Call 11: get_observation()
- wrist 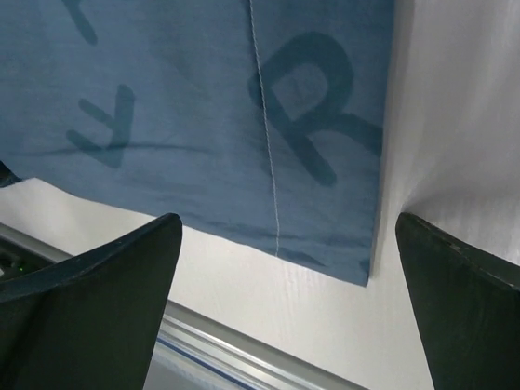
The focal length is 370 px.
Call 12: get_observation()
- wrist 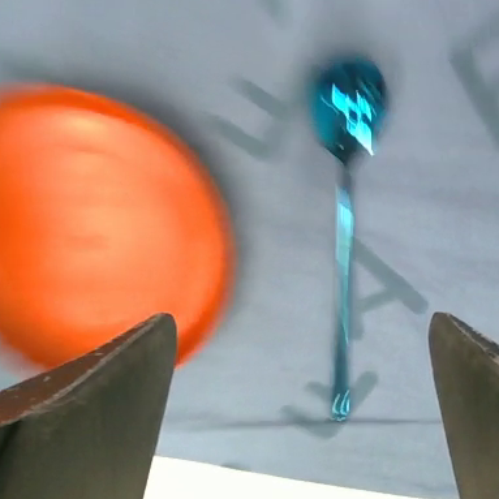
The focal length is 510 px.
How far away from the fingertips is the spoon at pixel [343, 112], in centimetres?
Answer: 12.4 cm
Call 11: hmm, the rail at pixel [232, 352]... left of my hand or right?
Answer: left
